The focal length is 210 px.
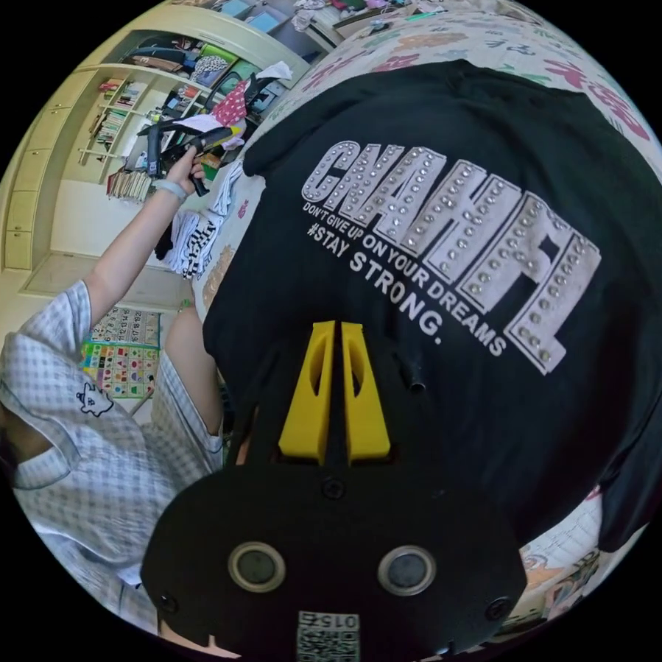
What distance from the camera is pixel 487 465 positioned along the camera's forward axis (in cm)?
11.0

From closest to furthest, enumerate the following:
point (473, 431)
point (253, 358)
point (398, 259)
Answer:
point (473, 431) → point (398, 259) → point (253, 358)

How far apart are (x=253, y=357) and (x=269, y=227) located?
0.207 meters

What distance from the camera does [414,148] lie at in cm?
15.5

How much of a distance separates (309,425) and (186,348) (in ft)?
1.766

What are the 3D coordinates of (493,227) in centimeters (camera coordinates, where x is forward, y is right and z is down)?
(11.8, 12.4, -8.0)

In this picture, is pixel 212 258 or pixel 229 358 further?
pixel 212 258

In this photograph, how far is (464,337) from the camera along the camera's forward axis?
0.132 m

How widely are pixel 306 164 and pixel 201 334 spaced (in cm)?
46.7

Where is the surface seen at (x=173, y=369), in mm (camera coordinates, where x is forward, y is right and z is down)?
(428, -395, 96)

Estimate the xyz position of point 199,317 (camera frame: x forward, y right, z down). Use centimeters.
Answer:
(50.1, -35.8, -3.7)

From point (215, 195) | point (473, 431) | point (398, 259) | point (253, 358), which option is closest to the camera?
point (473, 431)

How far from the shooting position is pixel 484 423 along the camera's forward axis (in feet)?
0.383

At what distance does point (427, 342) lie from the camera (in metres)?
0.150

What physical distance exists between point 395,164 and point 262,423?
24.8 cm

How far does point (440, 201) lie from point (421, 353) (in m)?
0.131

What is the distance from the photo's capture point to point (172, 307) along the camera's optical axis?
74.90 inches

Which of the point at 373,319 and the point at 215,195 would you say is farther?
the point at 215,195

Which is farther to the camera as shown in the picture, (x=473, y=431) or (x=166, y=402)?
(x=166, y=402)

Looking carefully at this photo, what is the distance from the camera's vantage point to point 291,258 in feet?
0.853

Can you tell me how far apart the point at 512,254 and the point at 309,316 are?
20.0cm

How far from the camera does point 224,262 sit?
1.460ft

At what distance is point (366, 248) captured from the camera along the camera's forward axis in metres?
0.187
